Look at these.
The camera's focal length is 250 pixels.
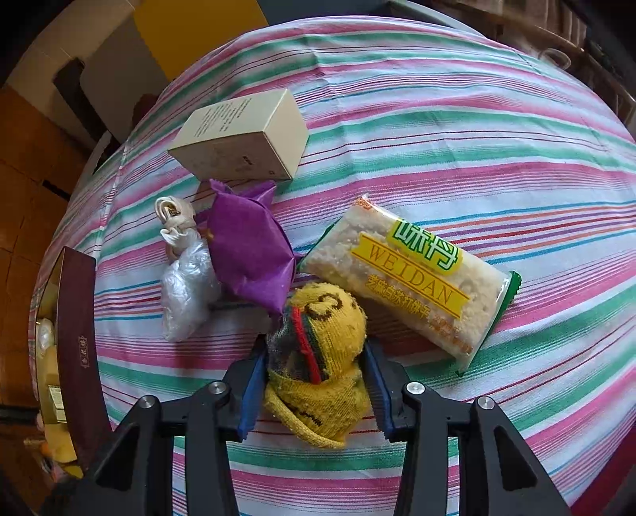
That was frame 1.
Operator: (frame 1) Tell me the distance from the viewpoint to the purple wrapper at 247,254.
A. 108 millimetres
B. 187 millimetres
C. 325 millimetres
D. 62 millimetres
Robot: A
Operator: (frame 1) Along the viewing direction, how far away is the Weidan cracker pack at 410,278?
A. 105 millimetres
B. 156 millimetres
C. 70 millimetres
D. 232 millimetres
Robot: A
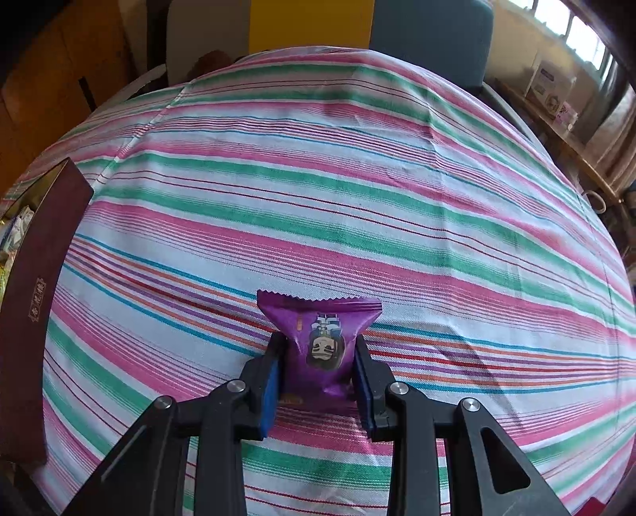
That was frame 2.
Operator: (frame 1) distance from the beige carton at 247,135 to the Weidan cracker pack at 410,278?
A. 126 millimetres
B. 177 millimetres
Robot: A
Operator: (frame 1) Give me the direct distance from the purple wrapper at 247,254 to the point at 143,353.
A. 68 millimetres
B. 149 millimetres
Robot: B
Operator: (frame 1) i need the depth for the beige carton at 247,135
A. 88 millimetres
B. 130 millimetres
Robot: B
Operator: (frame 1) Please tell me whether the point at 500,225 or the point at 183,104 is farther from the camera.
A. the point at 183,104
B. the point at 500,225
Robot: A
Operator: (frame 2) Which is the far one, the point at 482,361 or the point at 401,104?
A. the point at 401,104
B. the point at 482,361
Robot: A
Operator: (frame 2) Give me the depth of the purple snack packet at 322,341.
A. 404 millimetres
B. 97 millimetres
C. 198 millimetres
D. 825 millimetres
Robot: B
